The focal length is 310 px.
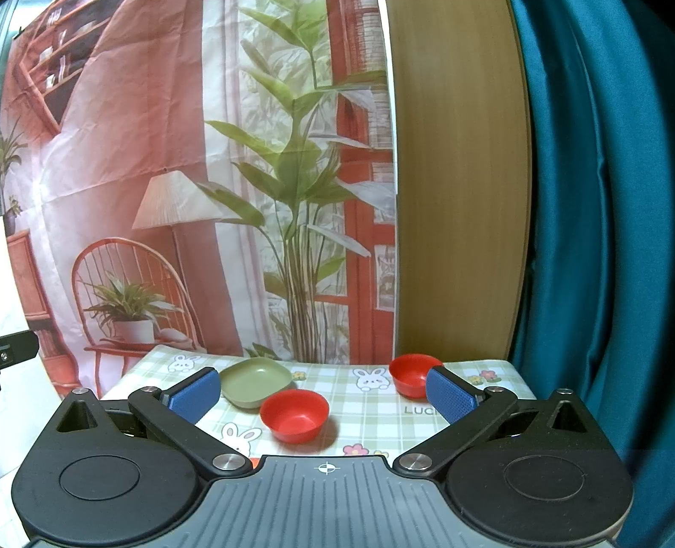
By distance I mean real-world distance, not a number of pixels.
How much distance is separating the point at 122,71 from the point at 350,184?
0.65m

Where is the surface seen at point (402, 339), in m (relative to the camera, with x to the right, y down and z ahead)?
(0.164, 0.163, 0.780)

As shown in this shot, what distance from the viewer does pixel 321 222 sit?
26.36 inches

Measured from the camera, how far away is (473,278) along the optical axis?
0.70 meters

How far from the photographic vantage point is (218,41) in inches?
20.88

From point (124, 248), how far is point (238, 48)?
55.8 centimetres

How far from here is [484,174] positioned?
0.62 m

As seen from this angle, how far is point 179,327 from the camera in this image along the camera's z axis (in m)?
0.79

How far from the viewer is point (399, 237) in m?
0.71

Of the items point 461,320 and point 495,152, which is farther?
point 461,320

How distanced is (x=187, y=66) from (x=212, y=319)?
2.071 ft

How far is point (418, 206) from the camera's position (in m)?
0.69

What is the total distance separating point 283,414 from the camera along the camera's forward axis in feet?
1.75

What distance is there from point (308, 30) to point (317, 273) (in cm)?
55.0

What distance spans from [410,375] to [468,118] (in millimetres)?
573

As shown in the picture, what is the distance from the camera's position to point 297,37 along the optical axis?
0.54 meters

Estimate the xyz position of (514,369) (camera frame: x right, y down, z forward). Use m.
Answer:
(0.431, 0.224, 0.662)

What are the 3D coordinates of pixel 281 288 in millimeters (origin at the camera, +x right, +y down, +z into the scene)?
(-130, 32, 727)

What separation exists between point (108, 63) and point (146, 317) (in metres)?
0.72

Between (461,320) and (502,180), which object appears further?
(461,320)

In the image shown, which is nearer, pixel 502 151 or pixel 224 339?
pixel 502 151
